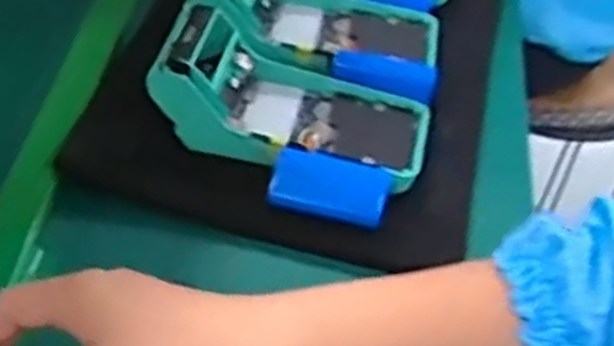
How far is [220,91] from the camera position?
57.2 centimetres

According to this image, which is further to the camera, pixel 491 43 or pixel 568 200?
pixel 568 200

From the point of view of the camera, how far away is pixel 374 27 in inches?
26.48

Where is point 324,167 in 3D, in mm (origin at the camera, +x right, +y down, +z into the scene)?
(10, -3, 544)

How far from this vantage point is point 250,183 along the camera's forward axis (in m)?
0.561

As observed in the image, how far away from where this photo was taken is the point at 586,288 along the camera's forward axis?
1.246 feet

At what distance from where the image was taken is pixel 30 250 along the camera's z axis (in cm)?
52.2

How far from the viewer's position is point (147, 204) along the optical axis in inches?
21.66

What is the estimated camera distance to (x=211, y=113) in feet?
1.808

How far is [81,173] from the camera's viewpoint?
0.552 meters

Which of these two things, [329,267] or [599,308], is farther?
[329,267]

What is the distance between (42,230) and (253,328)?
19.6 centimetres

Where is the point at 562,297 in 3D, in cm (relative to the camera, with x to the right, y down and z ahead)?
(10.1, 5.0, 38.1)

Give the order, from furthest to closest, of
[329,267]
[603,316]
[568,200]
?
[568,200] > [329,267] > [603,316]

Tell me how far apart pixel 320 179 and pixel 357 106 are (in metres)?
0.086

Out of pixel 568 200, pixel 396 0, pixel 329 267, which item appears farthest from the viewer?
pixel 568 200

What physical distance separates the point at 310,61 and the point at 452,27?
14.1 centimetres

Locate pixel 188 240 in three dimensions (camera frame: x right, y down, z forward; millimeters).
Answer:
(-71, 40, 544)

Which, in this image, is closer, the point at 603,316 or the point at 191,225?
the point at 603,316

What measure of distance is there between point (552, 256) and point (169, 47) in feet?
0.891

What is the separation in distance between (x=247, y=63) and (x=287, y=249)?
0.429ft

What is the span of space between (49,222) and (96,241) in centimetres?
3.0

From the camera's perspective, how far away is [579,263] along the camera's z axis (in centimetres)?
37.9
